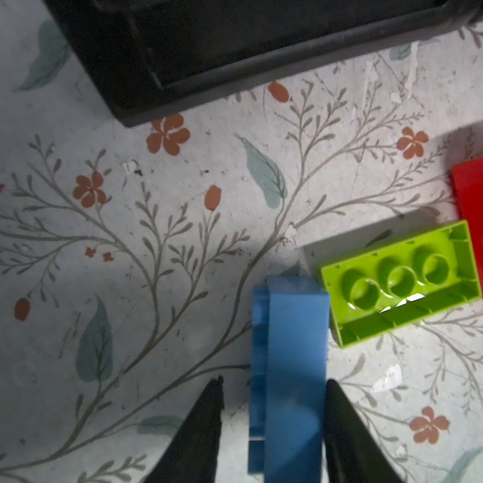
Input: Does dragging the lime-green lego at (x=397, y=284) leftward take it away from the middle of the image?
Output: no
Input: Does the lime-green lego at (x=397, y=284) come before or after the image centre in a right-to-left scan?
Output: before
